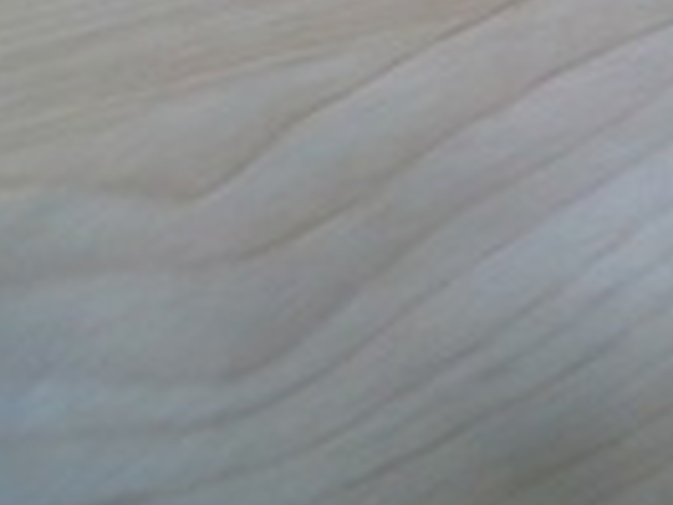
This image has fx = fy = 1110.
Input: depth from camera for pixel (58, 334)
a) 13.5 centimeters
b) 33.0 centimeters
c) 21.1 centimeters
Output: a)
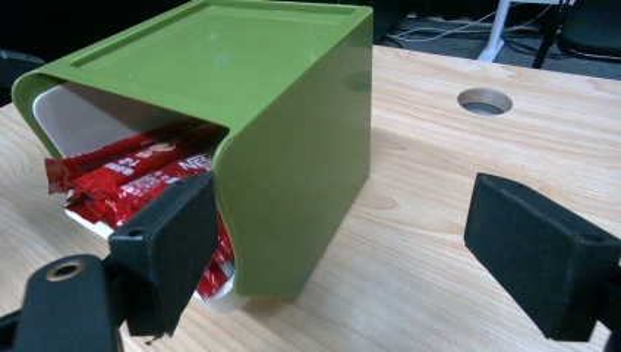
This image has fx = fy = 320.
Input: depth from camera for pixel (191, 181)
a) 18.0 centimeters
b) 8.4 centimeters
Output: b)
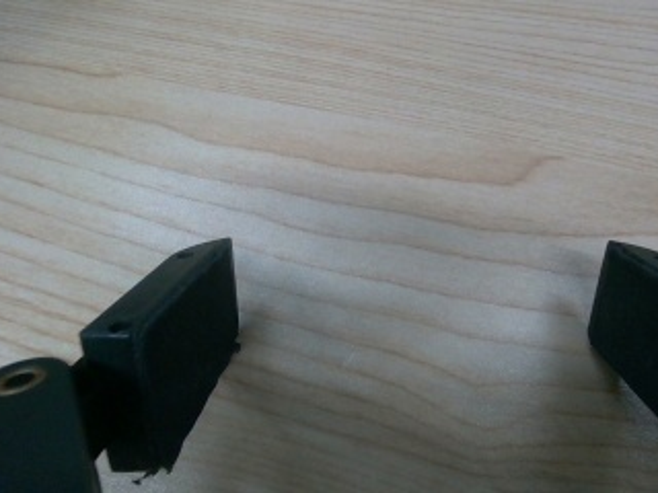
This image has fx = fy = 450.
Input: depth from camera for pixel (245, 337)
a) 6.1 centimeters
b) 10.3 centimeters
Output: b)
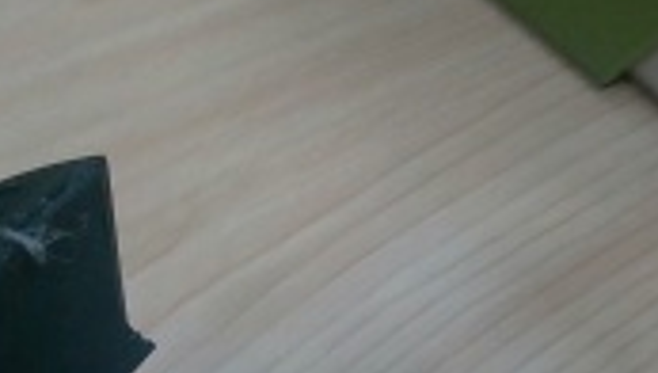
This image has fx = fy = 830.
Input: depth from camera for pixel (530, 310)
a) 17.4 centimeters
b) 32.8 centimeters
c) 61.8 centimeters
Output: a)
